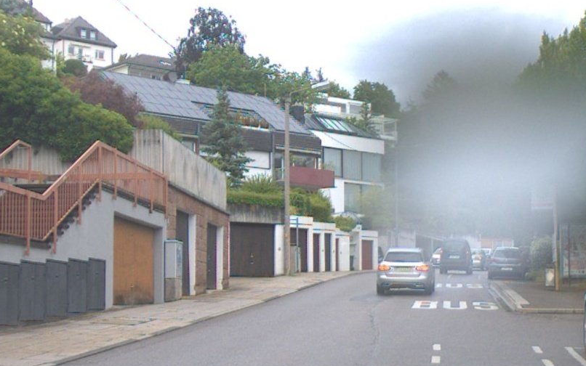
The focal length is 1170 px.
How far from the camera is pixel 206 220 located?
3676cm

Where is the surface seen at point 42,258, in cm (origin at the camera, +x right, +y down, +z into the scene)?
(-469, 137, 2238)

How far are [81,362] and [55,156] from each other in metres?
17.2

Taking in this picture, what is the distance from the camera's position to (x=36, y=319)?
2181 centimetres

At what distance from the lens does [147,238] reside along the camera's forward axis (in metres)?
30.7

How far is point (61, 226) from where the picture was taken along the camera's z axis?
23.4m

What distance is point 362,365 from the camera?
1447 centimetres

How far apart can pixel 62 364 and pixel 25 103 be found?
1749cm

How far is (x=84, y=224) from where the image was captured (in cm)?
2447

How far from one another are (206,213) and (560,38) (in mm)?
13804

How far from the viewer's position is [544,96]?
3897 cm

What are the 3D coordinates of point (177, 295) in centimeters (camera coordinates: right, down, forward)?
(-308, 287, 3159)

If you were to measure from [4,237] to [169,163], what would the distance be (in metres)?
9.69

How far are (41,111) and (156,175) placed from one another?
370cm

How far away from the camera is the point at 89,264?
1039 inches

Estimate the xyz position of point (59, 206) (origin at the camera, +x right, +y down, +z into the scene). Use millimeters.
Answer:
(-4499, 446, 23120)

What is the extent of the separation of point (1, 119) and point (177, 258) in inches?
237

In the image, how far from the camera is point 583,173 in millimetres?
31373
